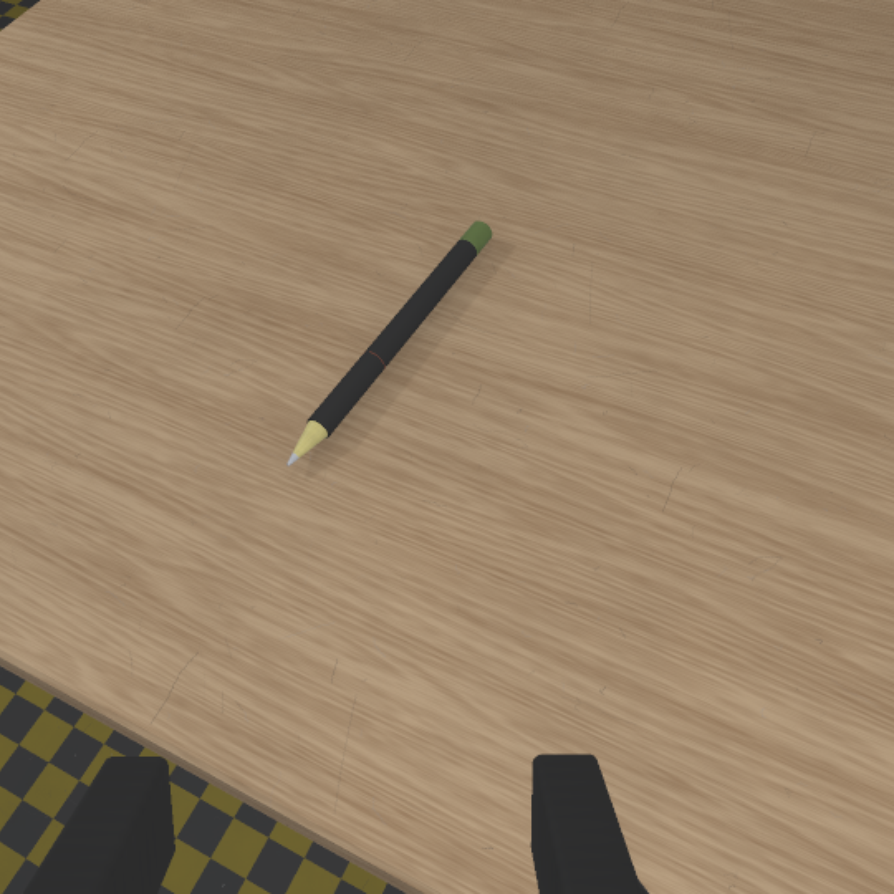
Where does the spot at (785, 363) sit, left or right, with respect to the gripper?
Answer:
Right
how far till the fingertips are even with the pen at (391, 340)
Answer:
Roughly 24.9 centimeters
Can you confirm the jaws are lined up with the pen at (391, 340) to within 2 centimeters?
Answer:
Nope
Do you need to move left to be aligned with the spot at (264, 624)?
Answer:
Yep
